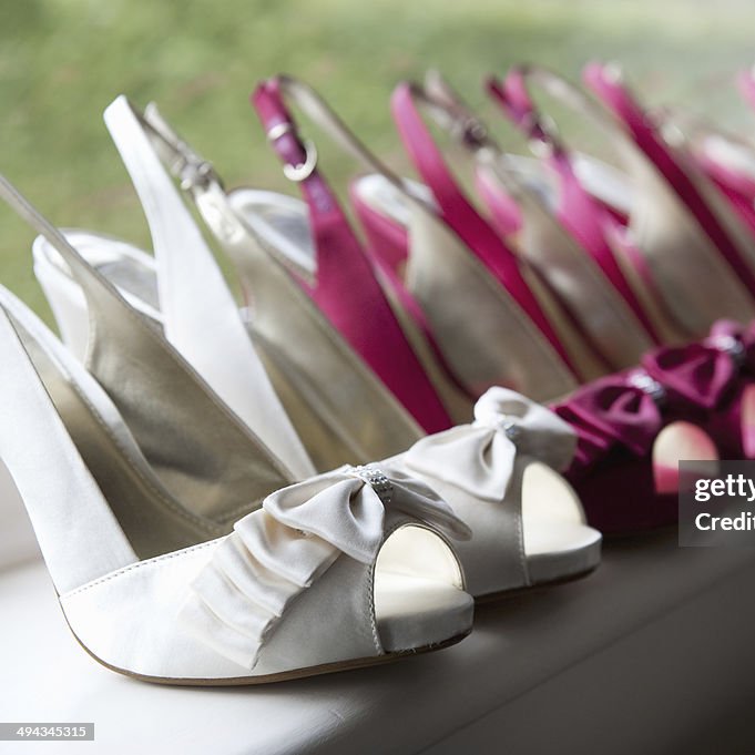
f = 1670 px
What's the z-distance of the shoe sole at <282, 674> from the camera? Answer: roughly 17.5 in
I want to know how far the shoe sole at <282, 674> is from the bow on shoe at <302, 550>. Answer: roughly 1.5 in
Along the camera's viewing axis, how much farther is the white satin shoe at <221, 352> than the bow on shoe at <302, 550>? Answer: roughly 3.3 in
